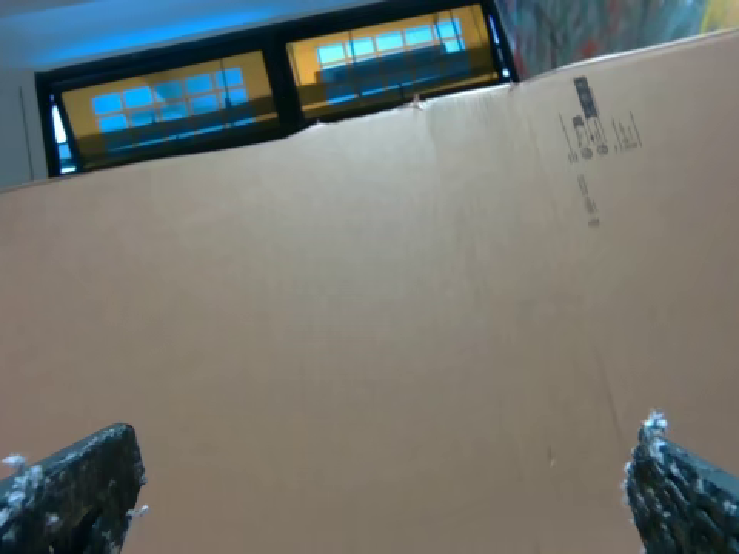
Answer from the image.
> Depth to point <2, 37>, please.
Somewhere near 2893 mm.
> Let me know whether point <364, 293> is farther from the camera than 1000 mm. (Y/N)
N
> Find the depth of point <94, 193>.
About 755 mm.
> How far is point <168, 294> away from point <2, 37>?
Somewhere around 3134 mm.
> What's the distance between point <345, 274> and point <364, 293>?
Close to 37 mm.
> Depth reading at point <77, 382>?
Close to 698 mm.
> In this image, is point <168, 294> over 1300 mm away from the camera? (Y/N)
N
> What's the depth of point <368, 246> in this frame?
Point <368, 246> sits about 705 mm away.
